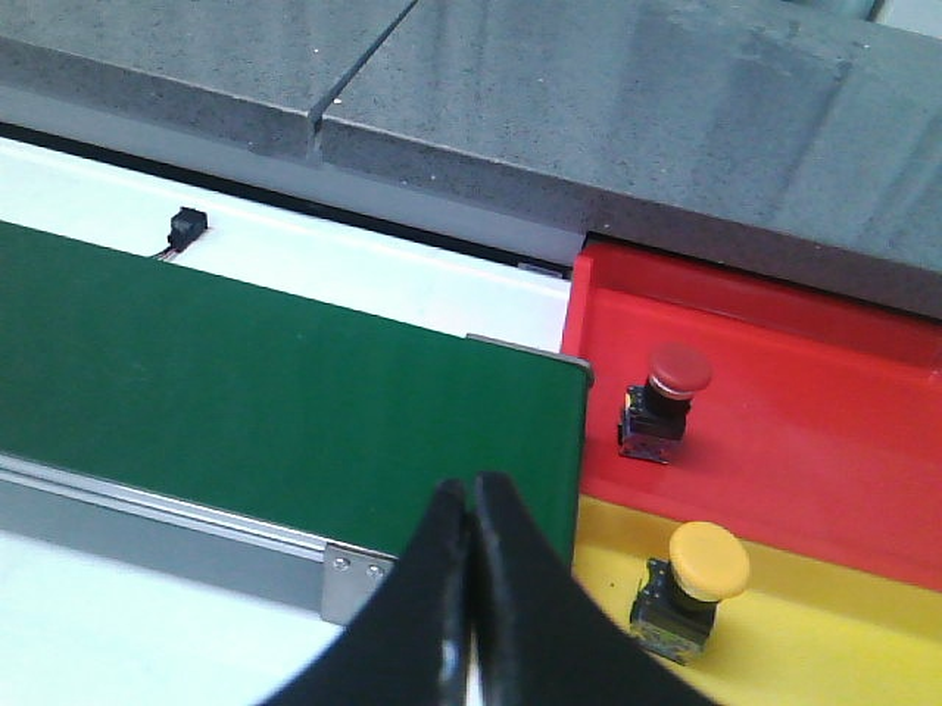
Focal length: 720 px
(1) Looking at the yellow button seen at x=708, y=558, how wide is it?
Solution: 3.6 centimeters.
(2) What is the distance between the camera and the yellow button seen at x=708, y=558?
Solution: 33.8 centimeters.
(3) How much jaw opening does the red button seen at x=682, y=368 require?
Solution: 3.7 centimeters.
(4) Find the distance between the red button seen at x=682, y=368 and the camera.
Solution: 43.2 centimeters.
